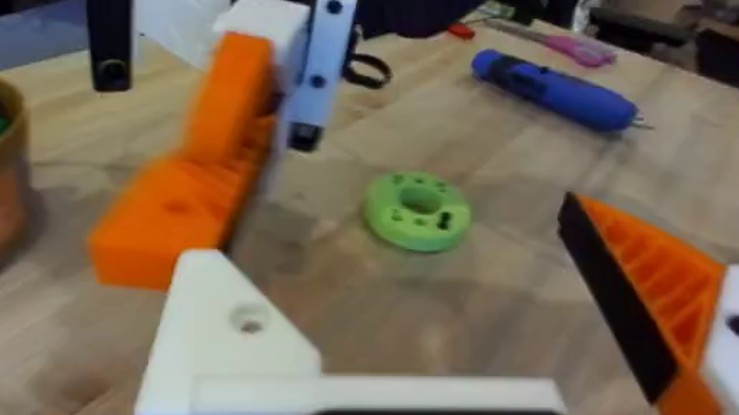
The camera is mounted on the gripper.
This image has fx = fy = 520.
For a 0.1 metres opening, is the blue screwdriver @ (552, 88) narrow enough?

yes

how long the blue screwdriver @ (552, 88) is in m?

0.205 metres

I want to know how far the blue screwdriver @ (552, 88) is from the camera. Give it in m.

0.633 metres

